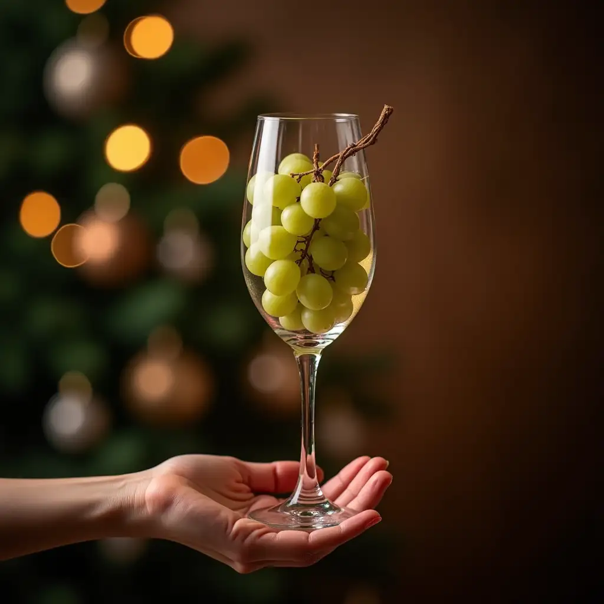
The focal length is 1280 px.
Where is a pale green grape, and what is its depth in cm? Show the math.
Pixel: (276, 242)
Edge pixels: (258, 238), (294, 245)
Apparent size = sqrt((294 - 258)**2 + (245 - 238)**2) = 37 px
Real size ~ 2.1 cm
Distance from the camera = focal length * real size / apparent size = 1280 * 2.1 / 37 = 72.6 cm
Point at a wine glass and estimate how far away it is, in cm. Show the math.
Pixel: (307, 265)
Edge pixels: (307, 117), (307, 527)
Apparent size = 527 - 117 = 410 px
Real size ~ 23.3 cm
Distance from the camera = focal length * real size / apparent size = 1280 * 23.3 / 410 = 72.7 cm
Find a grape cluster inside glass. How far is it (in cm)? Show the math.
Pixel: (307, 247)
Edge pixels: (298, 153), (315, 334)
Apparent size = sqrt((315 - 298)**2 + (334 - 153)**2) = 182 px
Real size ~ 10.2 cm
Distance from the camera = focal length * real size / apparent size = 1280 * 10.2 / 182 = 71.7 cm
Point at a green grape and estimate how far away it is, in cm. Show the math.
Pixel: (328, 253)
Edge pixels: (310, 245), (345, 261)
Apparent size = sqrt((345 - 310)**2 + (261 - 245)**2) = 38 px
Real size ~ 2.1 cm
Distance from the camera = focal length * real size / apparent size = 1280 * 2.1 / 38 = 70.7 cm
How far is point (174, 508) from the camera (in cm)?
73.3
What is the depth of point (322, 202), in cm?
69.3
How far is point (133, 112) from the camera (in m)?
1.083
